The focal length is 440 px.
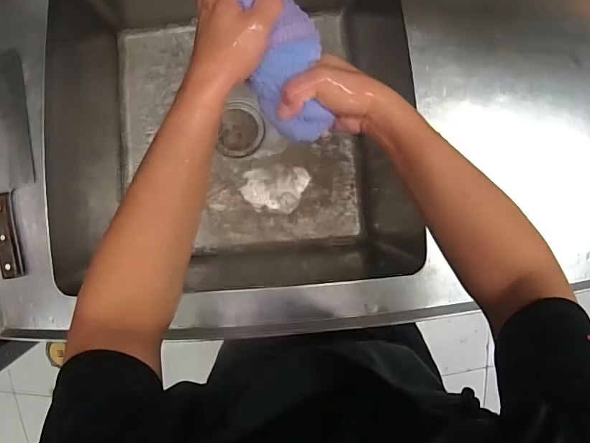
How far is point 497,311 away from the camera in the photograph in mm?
364

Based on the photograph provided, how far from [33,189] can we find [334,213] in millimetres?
581

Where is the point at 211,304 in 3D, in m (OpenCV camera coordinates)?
(-0.140, 0.141, 0.729)

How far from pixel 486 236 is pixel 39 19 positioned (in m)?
0.636

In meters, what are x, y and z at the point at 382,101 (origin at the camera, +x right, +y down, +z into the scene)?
(0.082, -0.111, 0.396)

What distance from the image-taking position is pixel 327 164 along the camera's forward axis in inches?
35.91

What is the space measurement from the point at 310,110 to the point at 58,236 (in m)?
0.404

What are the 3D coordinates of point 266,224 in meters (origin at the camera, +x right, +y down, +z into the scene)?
(-0.058, 0.006, 0.909)

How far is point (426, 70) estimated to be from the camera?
1.847 ft

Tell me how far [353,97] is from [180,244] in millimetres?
201

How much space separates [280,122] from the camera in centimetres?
40.0

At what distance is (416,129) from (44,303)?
53.1 cm

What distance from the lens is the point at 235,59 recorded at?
34.5cm

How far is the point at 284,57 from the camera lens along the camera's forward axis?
0.363m

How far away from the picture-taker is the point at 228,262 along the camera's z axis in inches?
36.16

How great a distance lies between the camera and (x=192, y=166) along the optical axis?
1.174 ft

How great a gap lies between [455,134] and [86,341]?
1.676ft

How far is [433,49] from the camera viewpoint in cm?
56.2
